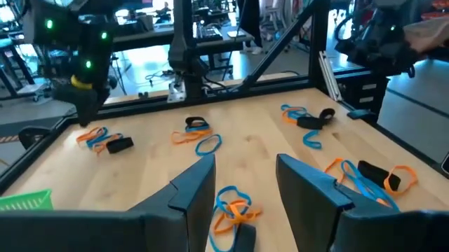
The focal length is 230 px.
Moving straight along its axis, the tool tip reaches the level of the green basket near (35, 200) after 16.0 cm.
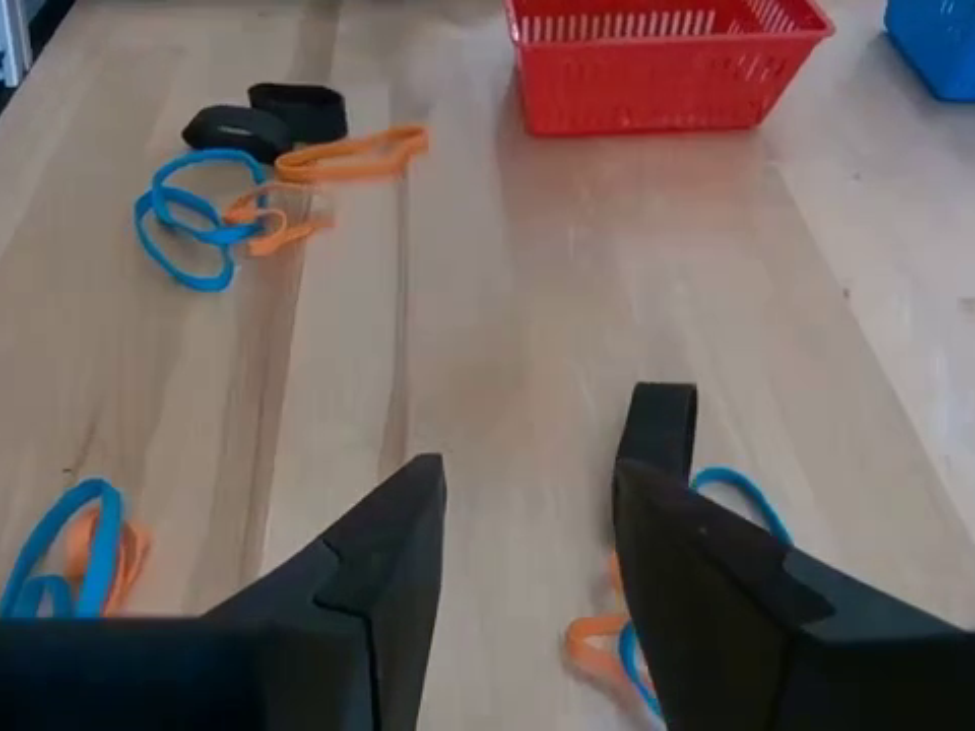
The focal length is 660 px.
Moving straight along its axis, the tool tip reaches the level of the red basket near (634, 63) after 24.8 cm.
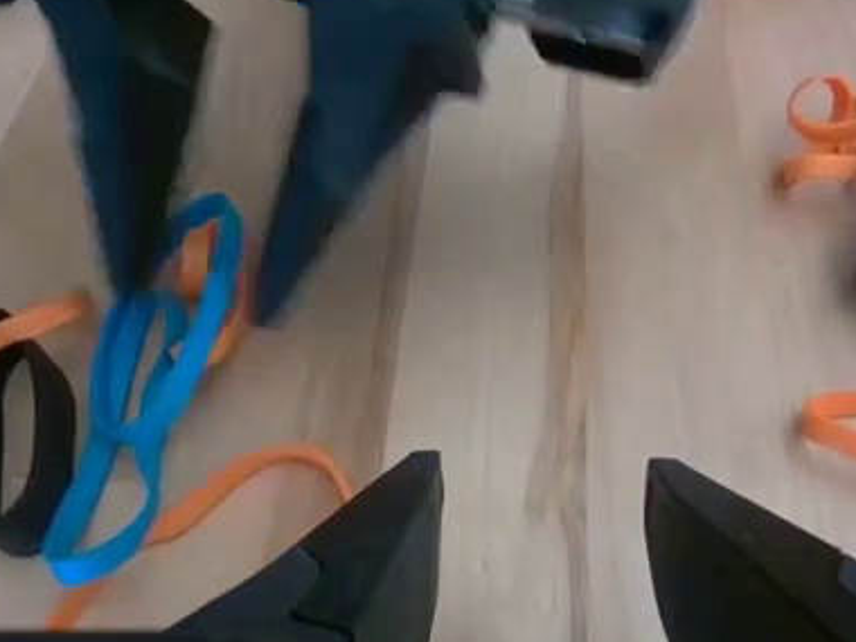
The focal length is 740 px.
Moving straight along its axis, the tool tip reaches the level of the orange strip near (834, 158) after 11.1 cm.
